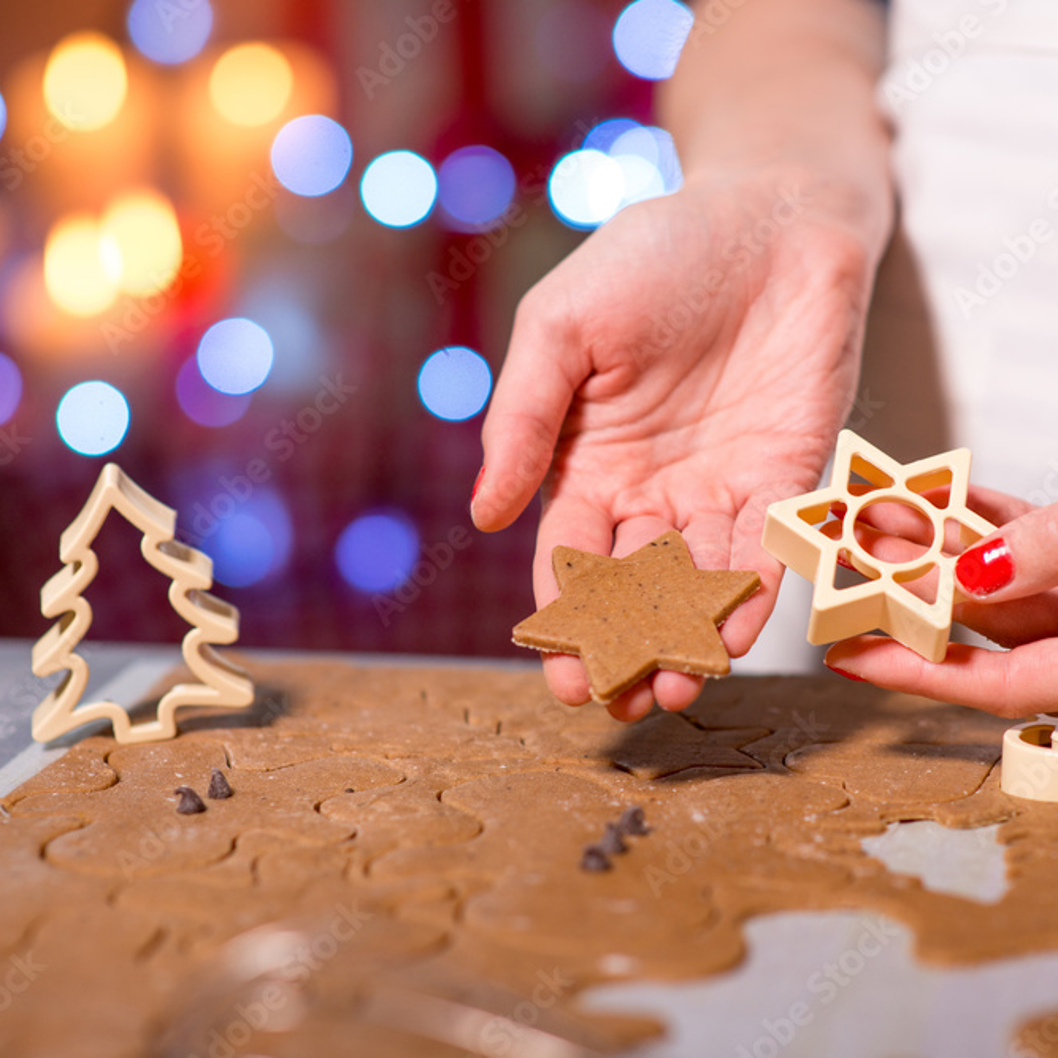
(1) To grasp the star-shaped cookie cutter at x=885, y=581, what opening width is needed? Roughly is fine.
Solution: 6 cm
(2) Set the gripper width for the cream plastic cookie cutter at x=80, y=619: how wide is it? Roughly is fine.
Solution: 5 cm, roughly.
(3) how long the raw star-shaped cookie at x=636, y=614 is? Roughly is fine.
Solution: It's 6 cm long.
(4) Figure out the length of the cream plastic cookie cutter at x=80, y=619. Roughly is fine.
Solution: It's 8 cm long.
